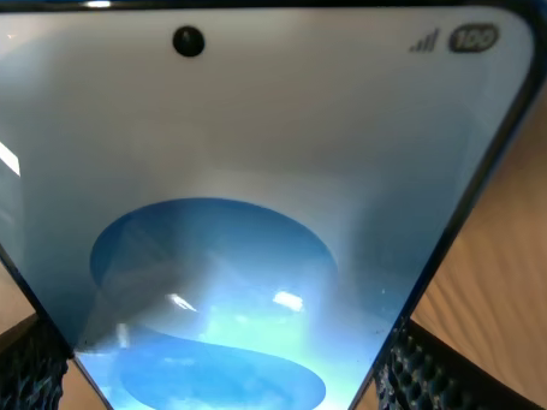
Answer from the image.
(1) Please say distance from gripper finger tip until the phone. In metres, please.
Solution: 0.055m
